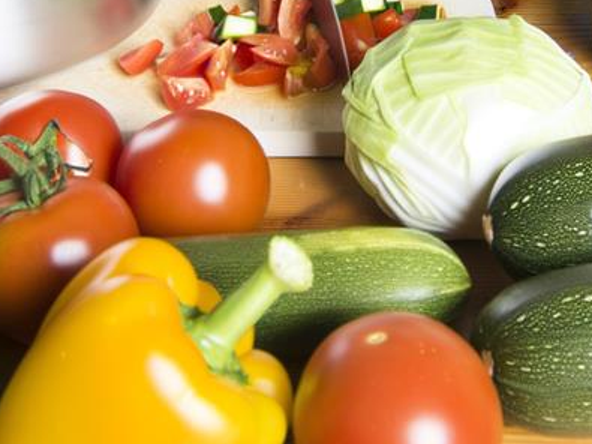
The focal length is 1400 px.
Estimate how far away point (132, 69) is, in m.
0.672
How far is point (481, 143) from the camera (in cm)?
56.2
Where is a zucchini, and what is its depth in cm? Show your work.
Position in the image: (337, 281)
Endpoints: (201, 278), (466, 278)
Span in the image = 466 - 201 = 265 px
Actual span ≈ 9.6 cm
Depth = focal length · actual span / span in the image = 1400 · 9.6 / 265 = 50.7 cm
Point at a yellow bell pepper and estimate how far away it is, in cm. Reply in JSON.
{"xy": [140, 393], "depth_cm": 42.8}
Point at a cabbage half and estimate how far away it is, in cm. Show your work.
Position in the image: (456, 113)
Endpoints: (348, 168), (568, 56)
Span in the image = √((568 - 348)² + (168 - 56)²) = 247 px
Actual span ≈ 10.0 cm
Depth = focal length · actual span / span in the image = 1400 · 10.0 / 247 = 56.7 cm
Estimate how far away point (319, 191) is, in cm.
61.5
